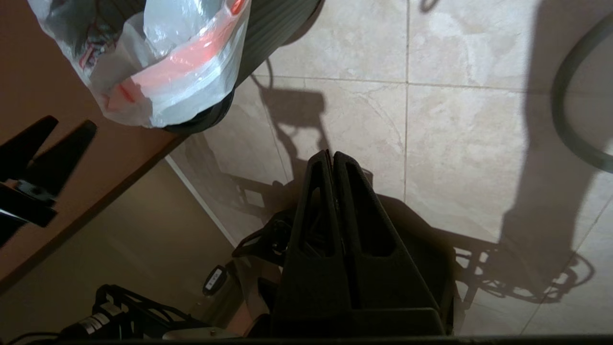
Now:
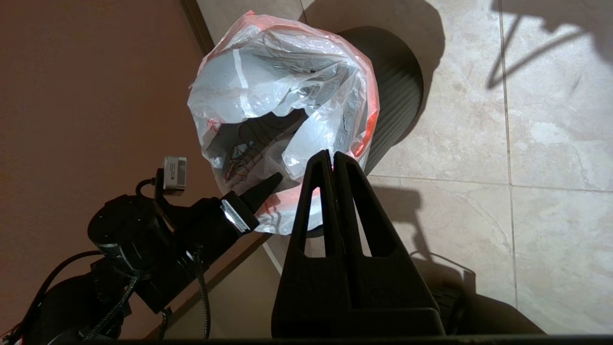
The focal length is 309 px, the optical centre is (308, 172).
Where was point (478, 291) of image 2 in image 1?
[374, 190]
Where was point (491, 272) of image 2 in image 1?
[386, 172]
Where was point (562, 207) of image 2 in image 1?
[448, 104]
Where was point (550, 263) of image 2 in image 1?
[434, 159]
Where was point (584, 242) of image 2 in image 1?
[461, 137]
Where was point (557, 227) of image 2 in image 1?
[442, 125]
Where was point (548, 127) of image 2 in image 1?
[444, 18]
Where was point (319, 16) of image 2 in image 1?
out of view
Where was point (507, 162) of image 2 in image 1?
[405, 58]
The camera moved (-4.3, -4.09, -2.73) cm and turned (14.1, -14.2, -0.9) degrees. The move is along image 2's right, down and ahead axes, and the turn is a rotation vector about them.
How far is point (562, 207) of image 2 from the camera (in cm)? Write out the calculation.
Same point in image 1: (448, 104)
Lens distortion: small
Corrected for the turn = (448, 104) rotated by (-14.1, 14.2, 0.9) degrees = (550, 180)
Shift in y = 180 - 207 = -27 px
Pixels from centre = 180 - 172 = 8 px
Depth = (focal length · move down - pixels from centre · move ahead) / shift = (309 · (-4.09) - 8 · (-2.73)) / (-27) = (-1263.81 - (-21.84)) / (-27) = -1241.97 / (-27) = 46.0 cm
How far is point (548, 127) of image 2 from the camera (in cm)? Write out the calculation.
Same point in image 1: (444, 18)
Lens distortion: small
Corrected for the turn = (444, 18) rotated by (-14.1, 14.2, 0.9) degrees = (532, 92)
Shift in y = 92 - 127 = -35 px
Pixels from centre = 92 - 172 = -80 px
Depth = (focal length · move down - pixels from centre · move ahead) / shift = (309 · (-4.09) - (-80) · (-2.73)) / (-35) = (-1263.81 - 218.4) / (-35) = -1482.21 / (-35) = 42.3 cm
